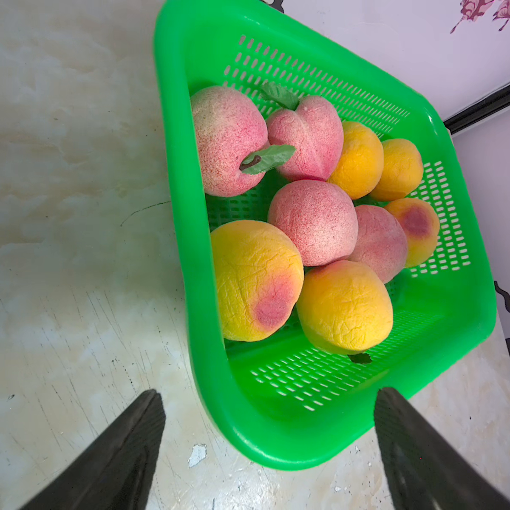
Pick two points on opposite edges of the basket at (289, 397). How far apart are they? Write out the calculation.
True size ~ 26.6 cm
Edge pixels: (306, 27), (356, 438)
Apparent size = sqrt((356 - 306)**2 + (438 - 27)**2) = 414 px
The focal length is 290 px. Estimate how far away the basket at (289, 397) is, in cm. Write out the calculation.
Distance = focal length * true size / apparent size = 290 * 26.6 / 414 = 18.6 cm
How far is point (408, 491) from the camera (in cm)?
7.7
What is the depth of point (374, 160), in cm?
28.4
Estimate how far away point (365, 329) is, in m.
0.20
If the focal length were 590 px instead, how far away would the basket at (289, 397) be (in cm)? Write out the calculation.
Distance = focal length * true size / apparent size = 590 * 26.6 / 414 = 37.9 cm
